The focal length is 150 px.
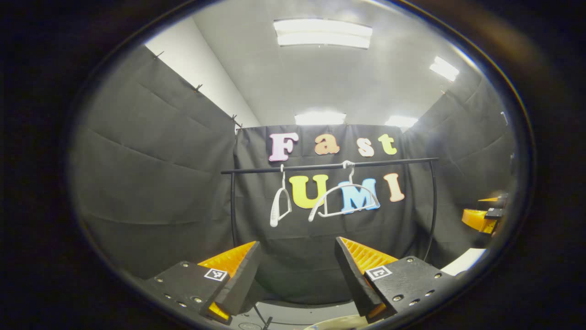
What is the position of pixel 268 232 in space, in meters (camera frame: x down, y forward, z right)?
(0.594, 1.059, -0.192)

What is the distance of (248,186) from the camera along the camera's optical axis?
1212 mm

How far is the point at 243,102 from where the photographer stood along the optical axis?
228.5 centimetres

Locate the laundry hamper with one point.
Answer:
(334, 323)

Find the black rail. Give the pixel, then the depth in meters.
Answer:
(329,166), 0.525 meters

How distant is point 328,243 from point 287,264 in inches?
15.23

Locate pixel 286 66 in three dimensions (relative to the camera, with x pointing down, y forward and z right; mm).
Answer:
(-1781, 1786, -101)

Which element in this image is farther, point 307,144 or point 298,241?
point 307,144

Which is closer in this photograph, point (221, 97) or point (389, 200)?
point (389, 200)

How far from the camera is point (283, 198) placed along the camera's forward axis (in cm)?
117.4

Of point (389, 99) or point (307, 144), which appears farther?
point (389, 99)

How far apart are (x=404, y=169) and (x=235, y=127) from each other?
184.1 centimetres

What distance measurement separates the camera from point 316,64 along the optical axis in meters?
1.71

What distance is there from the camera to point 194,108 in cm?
88.3

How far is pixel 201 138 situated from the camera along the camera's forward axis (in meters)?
0.96

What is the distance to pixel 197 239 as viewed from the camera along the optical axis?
2.344ft

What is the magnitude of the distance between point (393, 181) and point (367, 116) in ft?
8.12

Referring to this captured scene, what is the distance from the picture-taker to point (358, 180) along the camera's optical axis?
3.684 feet

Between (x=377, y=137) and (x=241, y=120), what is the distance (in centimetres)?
161.0
